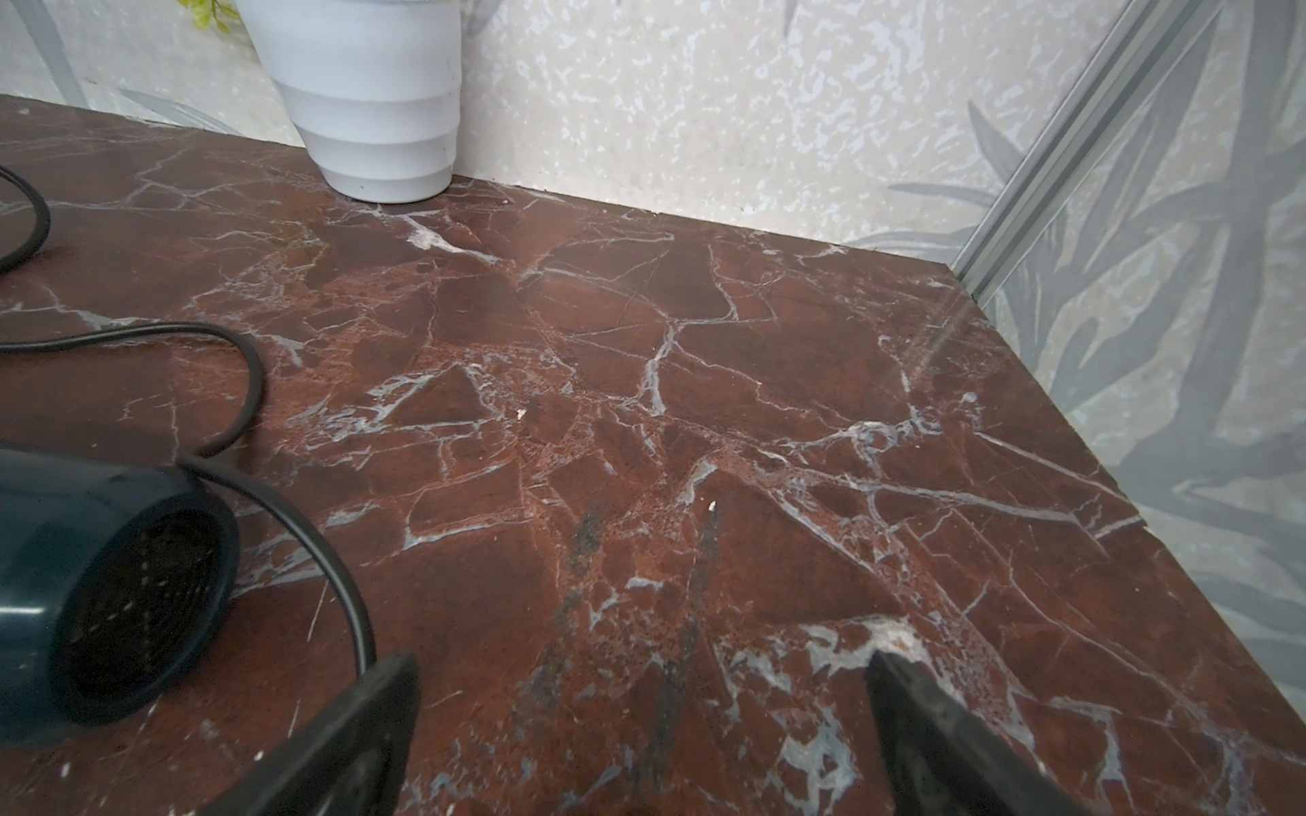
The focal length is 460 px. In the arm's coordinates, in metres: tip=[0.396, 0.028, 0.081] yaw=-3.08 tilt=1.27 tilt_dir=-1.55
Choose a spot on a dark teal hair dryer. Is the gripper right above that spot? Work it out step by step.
Dark teal hair dryer: pixel (120, 551)
Spot straight below the gripper: (609, 756)
Offset right in the picture ~ -0.130 m
Offset up in the picture ~ 0.025 m
Picture right, in the arm's axes = (cos(yaw), sin(yaw)) = (cos(-3.08), sin(-3.08)) = (-0.998, -0.062)
Picture up, in the arm's axes = (-sin(yaw), cos(yaw)) = (0.062, -0.998)
Move = offset right * picture right + offset up * picture up = -0.130 * (-0.998, -0.062) + 0.025 * (0.062, -0.998) = (0.131, -0.017) m
New position = tip + move = (0.396, 0.028) + (0.131, -0.017) = (0.527, 0.011) m
Length of the move = sqrt(0.131**2 + (-0.017)**2) = 0.132 m
Lined up (within 0.02 m)? 0.132 >= 0.02, so no
